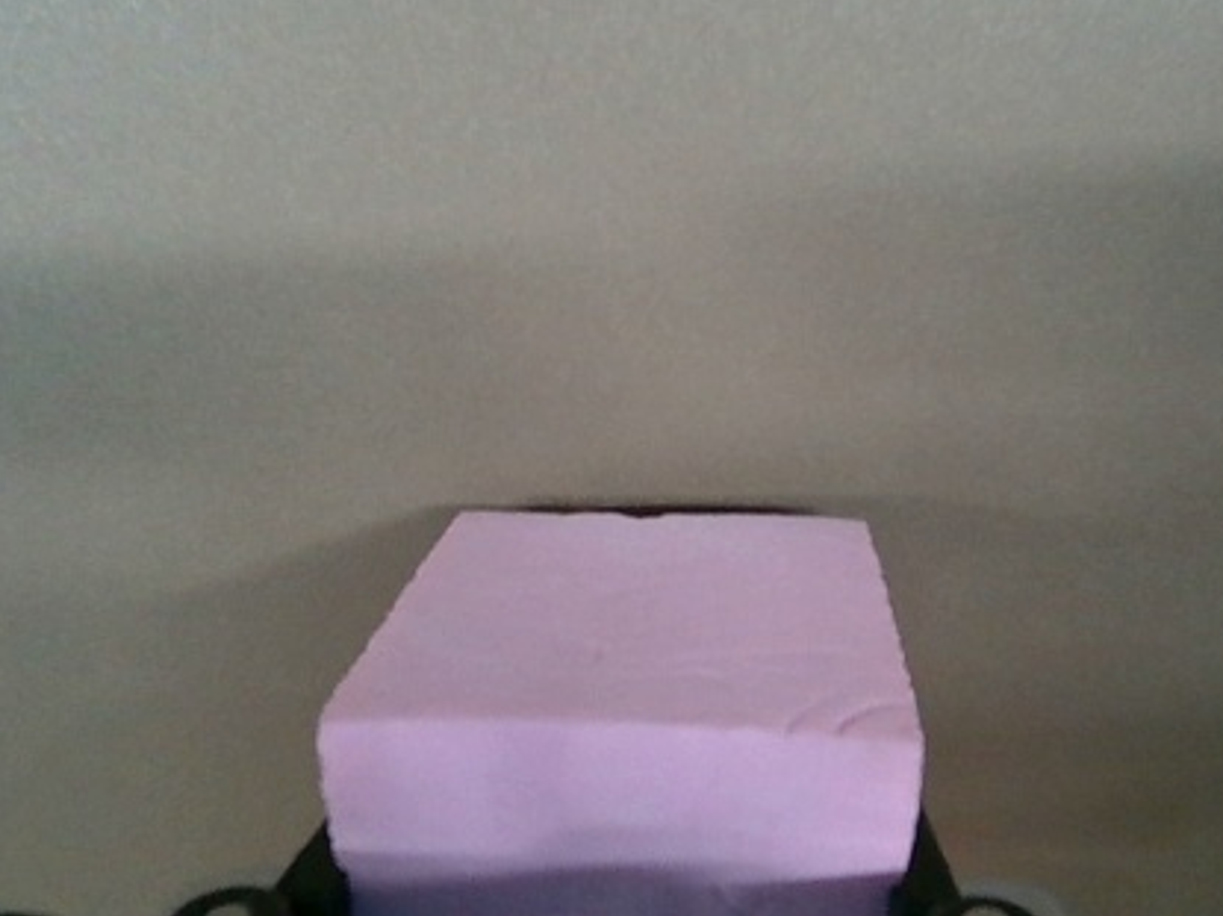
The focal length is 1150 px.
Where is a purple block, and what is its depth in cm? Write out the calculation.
Pixel: (626, 746)
Endpoints: (328, 809), (915, 809)
Size in pixels = 915 - 328 = 587 px
Physical size: about 6.0 cm
Distance = focal length * physical size / size in pixels = 1150 * 6.0 / 587 = 11.8 cm
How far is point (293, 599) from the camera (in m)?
0.180
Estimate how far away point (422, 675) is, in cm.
12.3
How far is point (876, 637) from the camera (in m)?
0.136
